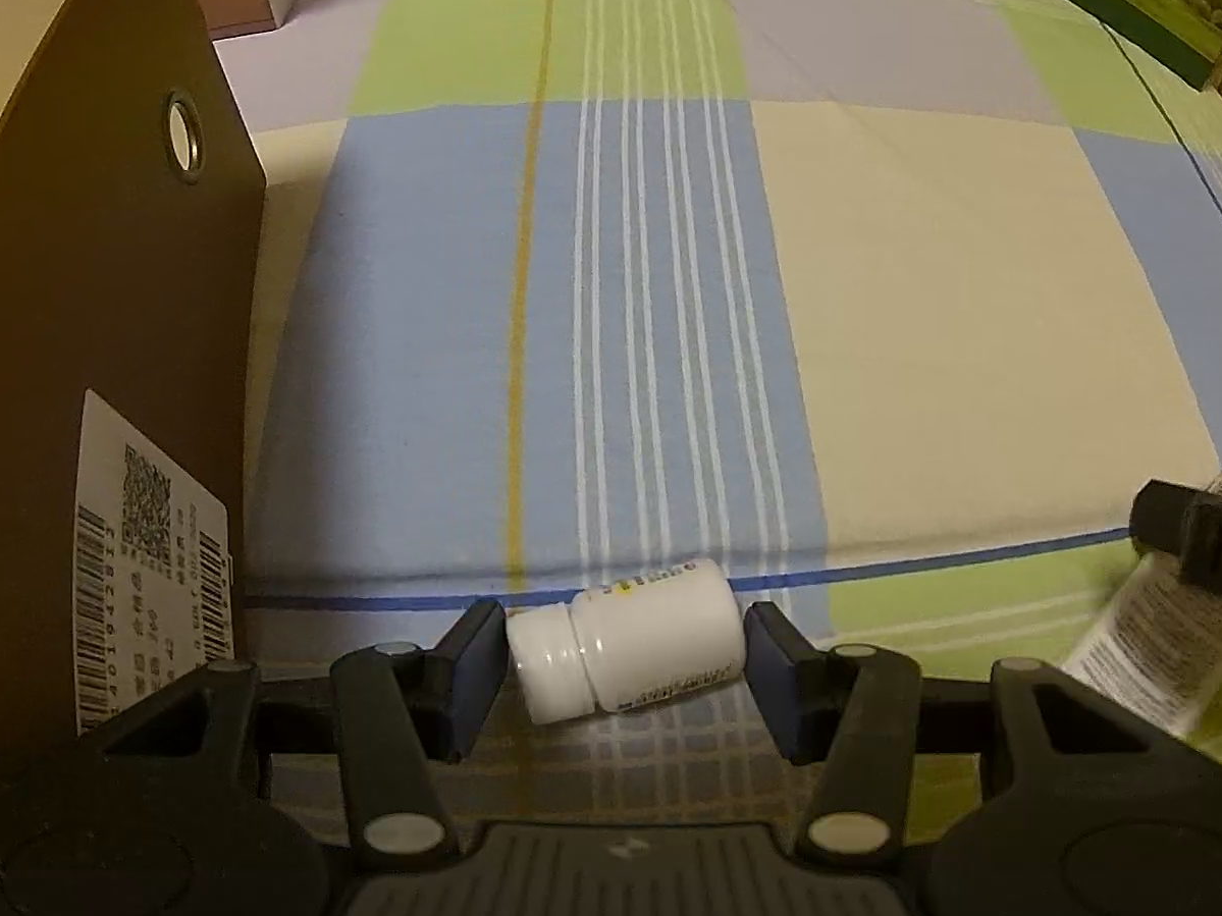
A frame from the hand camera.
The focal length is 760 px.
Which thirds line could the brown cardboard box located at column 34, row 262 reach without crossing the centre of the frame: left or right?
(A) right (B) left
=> B
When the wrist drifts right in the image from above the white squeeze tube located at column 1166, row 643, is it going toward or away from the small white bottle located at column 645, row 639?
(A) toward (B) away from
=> B
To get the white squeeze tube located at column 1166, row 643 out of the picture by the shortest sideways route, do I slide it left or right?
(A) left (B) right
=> B
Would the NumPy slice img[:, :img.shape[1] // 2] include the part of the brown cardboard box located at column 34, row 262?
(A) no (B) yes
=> B
